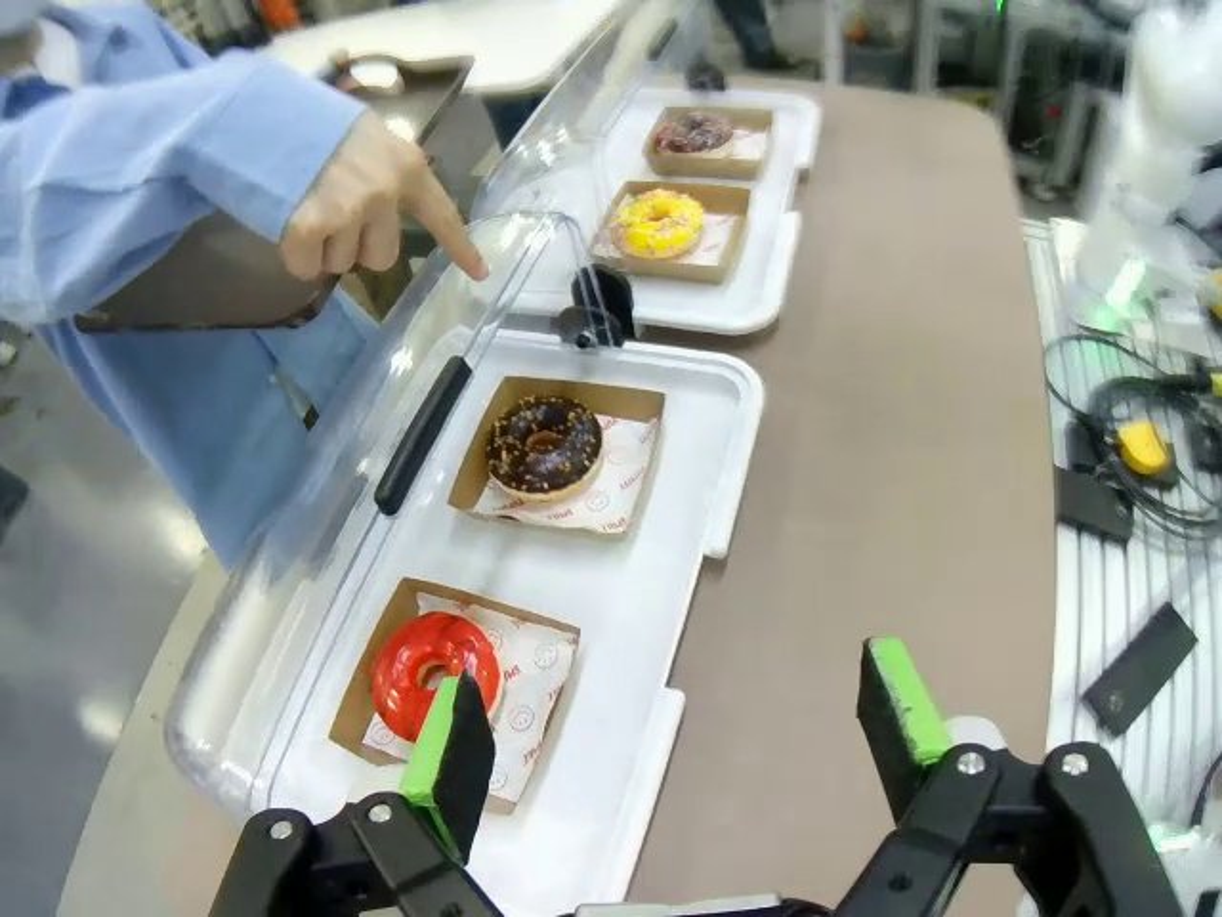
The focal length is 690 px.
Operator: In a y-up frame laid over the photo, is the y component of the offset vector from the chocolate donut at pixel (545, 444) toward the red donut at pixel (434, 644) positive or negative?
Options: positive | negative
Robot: negative
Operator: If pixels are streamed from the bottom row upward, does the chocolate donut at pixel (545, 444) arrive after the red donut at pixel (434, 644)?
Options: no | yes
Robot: yes
